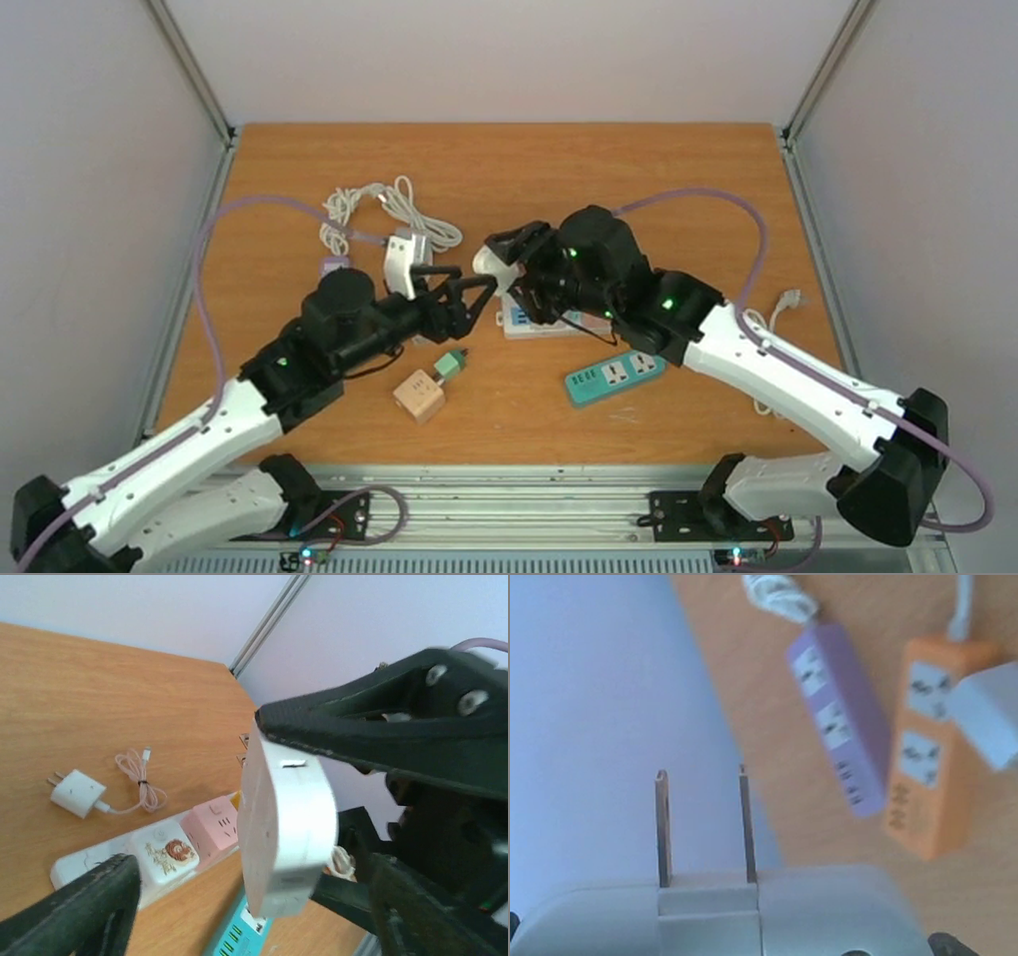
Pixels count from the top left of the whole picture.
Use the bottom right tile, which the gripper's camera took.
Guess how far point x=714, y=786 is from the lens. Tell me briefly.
It's roughly 73.6 cm from the lens.
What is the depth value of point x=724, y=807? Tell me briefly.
Around 73.4 cm.
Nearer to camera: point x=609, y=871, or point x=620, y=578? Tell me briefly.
Going with point x=609, y=871.
